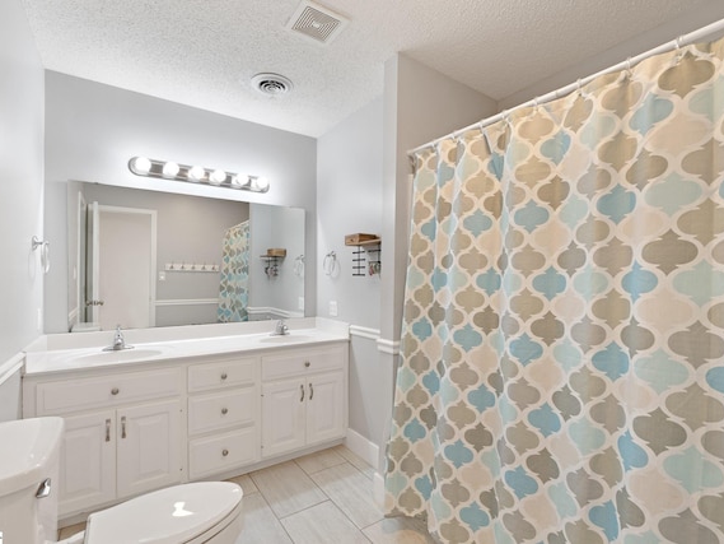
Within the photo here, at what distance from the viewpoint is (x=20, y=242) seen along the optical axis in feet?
5.42

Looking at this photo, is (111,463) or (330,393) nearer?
(111,463)

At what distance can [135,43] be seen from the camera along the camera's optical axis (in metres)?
1.94

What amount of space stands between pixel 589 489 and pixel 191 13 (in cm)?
259

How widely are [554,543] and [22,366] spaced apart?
2345 millimetres

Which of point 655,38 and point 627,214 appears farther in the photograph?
point 655,38

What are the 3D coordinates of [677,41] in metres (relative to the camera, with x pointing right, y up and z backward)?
(0.93, 0.68, -1.01)

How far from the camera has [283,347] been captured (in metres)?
2.37

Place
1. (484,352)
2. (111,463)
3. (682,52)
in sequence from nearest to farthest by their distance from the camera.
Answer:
(682,52) → (484,352) → (111,463)

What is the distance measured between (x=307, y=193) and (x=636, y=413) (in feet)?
8.97

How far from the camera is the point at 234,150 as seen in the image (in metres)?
2.81

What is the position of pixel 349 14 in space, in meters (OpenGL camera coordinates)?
(-0.06, 1.24, -1.70)

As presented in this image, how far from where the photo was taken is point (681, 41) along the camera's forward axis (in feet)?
3.31

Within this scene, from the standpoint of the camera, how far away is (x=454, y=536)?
5.24ft

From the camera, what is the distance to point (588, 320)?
119 cm

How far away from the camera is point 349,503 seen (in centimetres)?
201

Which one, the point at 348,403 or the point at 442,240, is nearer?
the point at 442,240

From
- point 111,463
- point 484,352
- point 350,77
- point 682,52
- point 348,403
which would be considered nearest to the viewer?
point 682,52

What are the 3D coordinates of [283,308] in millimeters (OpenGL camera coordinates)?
(-657, -311, -2982)

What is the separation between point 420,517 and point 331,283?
1713mm

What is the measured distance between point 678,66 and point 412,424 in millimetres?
1776

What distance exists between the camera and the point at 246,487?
216 centimetres

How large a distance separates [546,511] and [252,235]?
2557 mm
